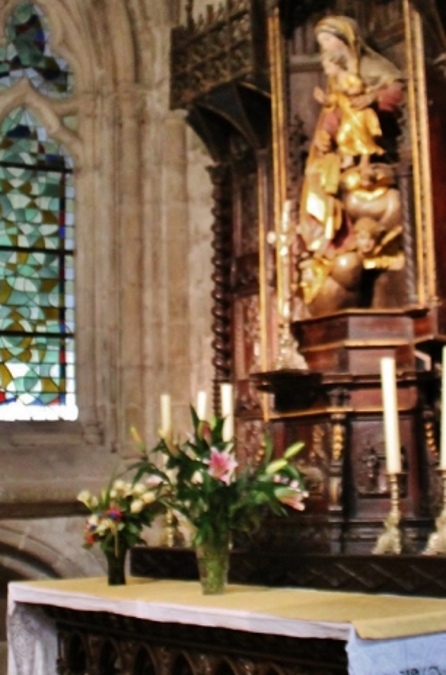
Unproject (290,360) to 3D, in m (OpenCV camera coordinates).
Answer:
(0.37, 0.13, 7.80)

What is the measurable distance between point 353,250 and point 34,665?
282 cm

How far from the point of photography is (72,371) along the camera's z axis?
1038 cm

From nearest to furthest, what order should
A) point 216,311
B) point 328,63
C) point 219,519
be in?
1. point 219,519
2. point 328,63
3. point 216,311

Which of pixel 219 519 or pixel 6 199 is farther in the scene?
pixel 6 199

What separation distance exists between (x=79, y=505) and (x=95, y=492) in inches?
5.7

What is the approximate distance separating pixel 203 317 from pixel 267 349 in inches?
55.3

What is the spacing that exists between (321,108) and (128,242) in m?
2.52

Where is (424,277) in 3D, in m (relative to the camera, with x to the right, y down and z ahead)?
(1.06, -0.31, 7.42)

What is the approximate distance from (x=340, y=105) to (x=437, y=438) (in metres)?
1.97

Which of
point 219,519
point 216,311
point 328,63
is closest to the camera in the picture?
point 219,519

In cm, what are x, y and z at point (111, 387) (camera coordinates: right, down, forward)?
(-81, 36, 1028)

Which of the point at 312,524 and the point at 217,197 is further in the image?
the point at 217,197

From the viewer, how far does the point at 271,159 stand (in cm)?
900

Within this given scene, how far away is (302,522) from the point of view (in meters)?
7.43

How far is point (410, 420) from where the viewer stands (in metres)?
7.37

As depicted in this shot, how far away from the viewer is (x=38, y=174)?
10.6 m

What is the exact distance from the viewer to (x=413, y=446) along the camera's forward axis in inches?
290

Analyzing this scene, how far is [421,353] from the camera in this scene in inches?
289

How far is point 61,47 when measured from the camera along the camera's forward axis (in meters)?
10.8

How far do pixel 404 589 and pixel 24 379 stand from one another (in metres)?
4.62

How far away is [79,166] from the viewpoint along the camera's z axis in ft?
35.0

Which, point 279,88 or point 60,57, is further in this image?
point 60,57
